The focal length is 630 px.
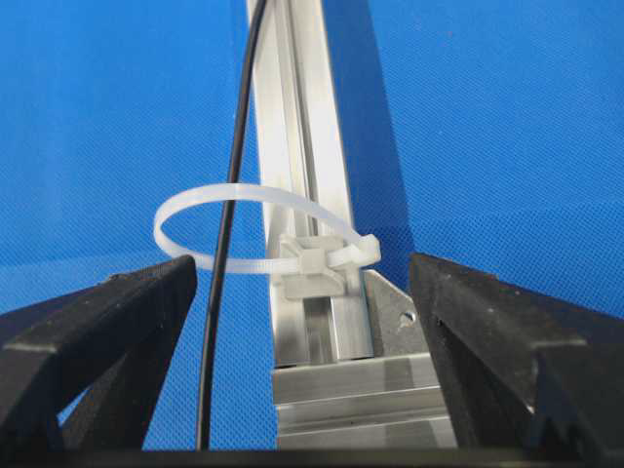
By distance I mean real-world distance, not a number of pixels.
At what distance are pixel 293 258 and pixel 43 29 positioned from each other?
188 millimetres

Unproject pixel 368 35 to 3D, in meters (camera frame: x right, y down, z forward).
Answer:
(0.026, -0.091, 0.280)

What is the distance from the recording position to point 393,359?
186 millimetres

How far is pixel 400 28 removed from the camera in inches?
11.02

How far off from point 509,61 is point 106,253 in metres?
0.18

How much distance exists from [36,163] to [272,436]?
150mm

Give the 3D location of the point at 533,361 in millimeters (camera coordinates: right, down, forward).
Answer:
(30, 16, 85)

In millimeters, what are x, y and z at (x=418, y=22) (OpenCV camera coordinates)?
(49, -98, 281)

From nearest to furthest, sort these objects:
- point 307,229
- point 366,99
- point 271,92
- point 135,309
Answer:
point 135,309 → point 307,229 → point 271,92 → point 366,99

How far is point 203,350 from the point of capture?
21.7cm

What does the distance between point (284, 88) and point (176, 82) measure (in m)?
0.06

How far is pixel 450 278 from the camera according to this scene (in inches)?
4.89

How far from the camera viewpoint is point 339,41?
10.99 inches

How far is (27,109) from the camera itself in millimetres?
276

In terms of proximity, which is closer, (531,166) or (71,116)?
(531,166)

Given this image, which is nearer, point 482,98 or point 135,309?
point 135,309

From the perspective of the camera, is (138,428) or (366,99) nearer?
(138,428)

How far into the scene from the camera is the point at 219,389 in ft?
0.70

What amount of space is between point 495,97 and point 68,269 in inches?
7.17

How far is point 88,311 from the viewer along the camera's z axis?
0.10 metres

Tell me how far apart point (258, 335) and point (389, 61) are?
5.19 inches

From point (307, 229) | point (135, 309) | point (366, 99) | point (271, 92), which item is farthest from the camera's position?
point (366, 99)

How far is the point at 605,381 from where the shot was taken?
0.08 m
